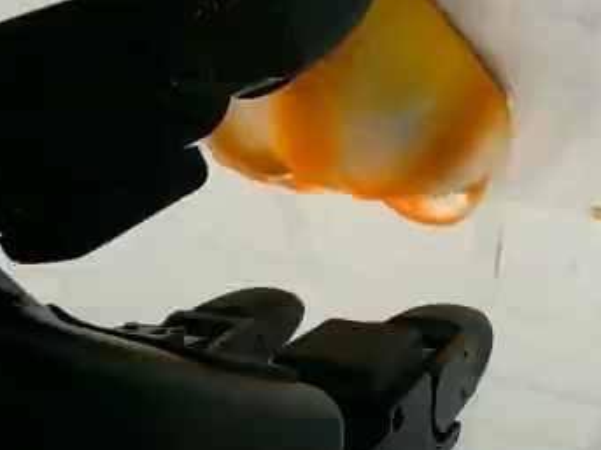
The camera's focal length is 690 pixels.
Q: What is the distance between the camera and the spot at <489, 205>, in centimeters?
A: 27.1
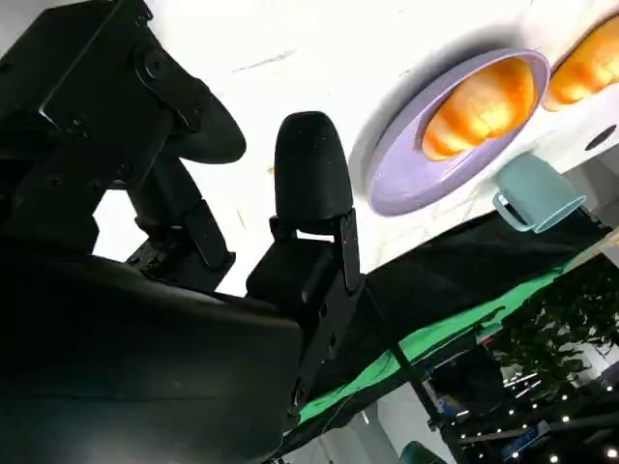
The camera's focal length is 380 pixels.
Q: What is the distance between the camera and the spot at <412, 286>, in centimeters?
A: 99.3
